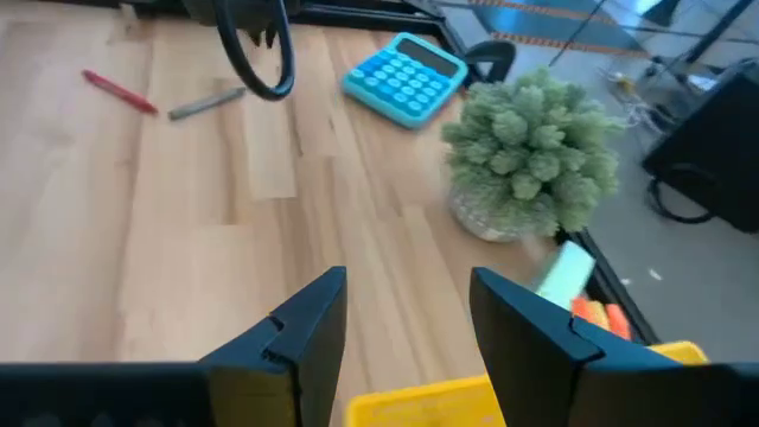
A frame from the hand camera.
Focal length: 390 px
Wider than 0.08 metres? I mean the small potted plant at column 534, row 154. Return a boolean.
True
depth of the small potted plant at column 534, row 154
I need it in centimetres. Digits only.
28.8
